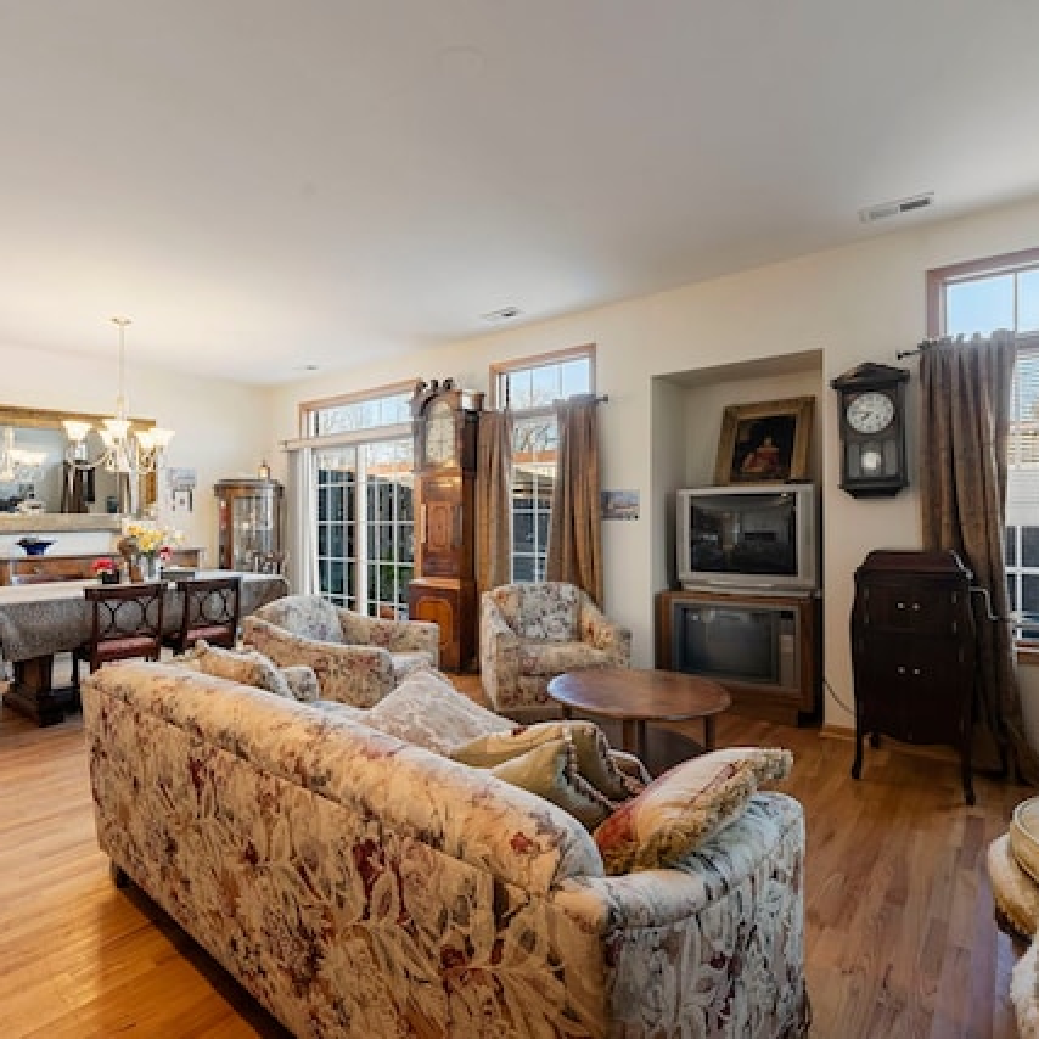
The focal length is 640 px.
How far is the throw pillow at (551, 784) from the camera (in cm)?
128.4
